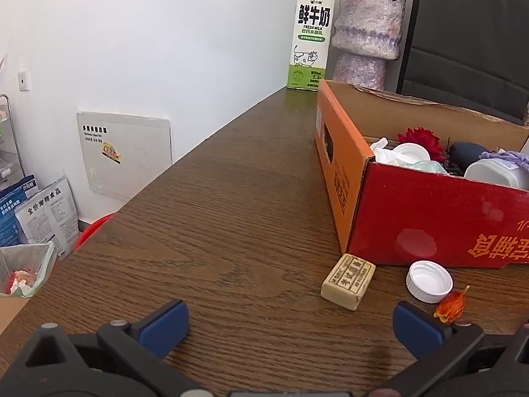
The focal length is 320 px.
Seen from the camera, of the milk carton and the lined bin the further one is the lined bin.
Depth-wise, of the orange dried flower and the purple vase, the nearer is the orange dried flower.
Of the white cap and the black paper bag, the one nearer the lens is the white cap.
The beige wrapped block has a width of 2.3cm.
